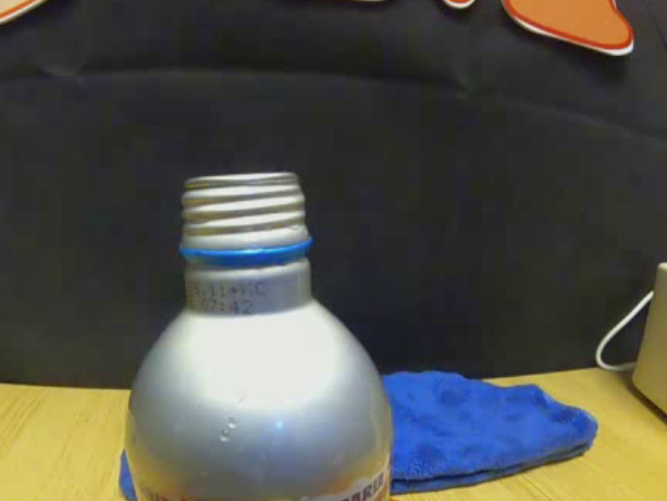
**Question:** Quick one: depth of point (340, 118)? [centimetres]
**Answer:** 36.6 cm

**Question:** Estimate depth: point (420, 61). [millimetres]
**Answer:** 364 mm

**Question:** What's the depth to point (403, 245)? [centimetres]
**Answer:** 40.3 cm

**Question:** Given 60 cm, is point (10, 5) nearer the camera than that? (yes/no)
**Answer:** yes

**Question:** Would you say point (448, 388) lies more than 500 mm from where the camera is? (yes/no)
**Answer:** no

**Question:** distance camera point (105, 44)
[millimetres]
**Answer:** 317 mm

